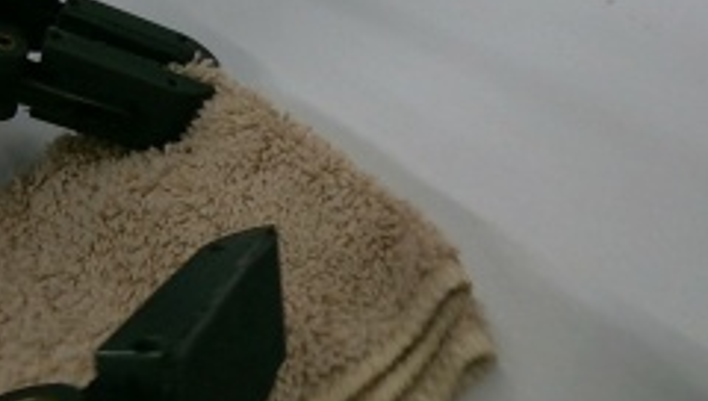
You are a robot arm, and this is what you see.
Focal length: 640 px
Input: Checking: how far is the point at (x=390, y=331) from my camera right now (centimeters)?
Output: 12.5 cm
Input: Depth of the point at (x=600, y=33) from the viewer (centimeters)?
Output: 17.1 cm
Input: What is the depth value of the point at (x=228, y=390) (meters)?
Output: 0.077 m
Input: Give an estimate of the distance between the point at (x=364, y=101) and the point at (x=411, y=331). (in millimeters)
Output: 82 mm
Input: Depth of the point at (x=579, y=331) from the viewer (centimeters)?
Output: 12.7 cm
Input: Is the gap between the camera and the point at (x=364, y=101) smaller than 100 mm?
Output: nope
